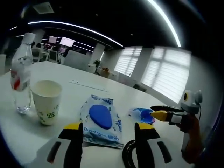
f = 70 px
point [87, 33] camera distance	381 centimetres
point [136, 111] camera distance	28 centimetres
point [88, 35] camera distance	398 centimetres
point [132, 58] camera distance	359 centimetres
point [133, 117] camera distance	28 centimetres
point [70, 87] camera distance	34 centimetres
